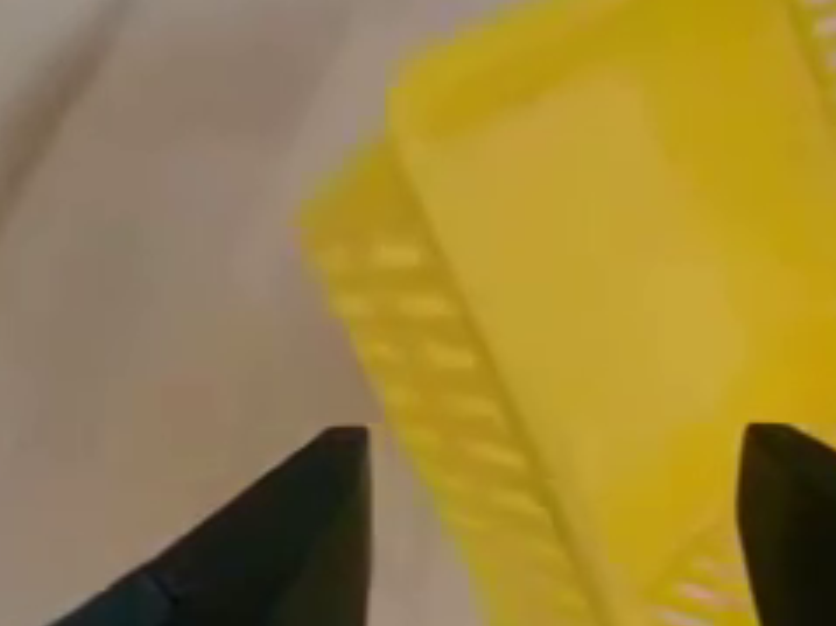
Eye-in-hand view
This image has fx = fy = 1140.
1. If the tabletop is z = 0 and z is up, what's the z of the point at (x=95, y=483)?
0.0 cm
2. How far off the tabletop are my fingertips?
14.6 cm
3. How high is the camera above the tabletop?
23.4 cm
